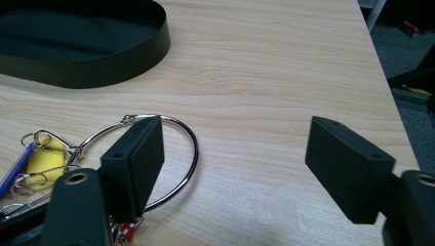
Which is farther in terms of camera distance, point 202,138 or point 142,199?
point 202,138

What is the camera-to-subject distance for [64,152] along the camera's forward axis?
160mm

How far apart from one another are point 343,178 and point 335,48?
230 millimetres

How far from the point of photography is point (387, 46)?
1.43m

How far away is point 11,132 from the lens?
0.579 ft

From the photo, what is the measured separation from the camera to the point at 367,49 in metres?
0.26

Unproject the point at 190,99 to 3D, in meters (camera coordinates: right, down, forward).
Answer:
(-0.024, -0.020, 0.200)

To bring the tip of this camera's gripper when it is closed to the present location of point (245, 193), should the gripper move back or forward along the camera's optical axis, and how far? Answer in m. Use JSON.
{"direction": "forward", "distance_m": 0.028}

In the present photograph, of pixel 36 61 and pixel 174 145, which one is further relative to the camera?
pixel 36 61

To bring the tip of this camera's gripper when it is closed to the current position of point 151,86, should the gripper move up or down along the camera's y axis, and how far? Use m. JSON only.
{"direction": "up", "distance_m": 0.041}

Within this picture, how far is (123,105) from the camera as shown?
0.20m

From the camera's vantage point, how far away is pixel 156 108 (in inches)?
7.61

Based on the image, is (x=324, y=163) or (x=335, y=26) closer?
(x=324, y=163)

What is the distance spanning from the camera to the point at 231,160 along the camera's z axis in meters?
0.16

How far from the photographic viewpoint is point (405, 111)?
1092mm

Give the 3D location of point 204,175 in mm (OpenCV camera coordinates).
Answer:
(-8, 35, 150)

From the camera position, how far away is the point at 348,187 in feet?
0.25

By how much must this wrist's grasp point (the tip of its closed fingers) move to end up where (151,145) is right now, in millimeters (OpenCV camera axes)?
(-35, 2, -25)

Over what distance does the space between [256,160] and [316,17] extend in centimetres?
26.5

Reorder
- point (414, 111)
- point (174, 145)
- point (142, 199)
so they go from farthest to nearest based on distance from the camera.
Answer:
point (414, 111) → point (174, 145) → point (142, 199)

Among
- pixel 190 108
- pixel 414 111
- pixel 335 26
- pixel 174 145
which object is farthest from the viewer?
pixel 414 111

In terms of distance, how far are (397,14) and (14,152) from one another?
212.4 centimetres

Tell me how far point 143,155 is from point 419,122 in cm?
136.8

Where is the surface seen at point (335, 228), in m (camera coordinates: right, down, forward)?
(0.068, 0.060, 0.126)

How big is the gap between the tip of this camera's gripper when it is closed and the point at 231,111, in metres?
0.08
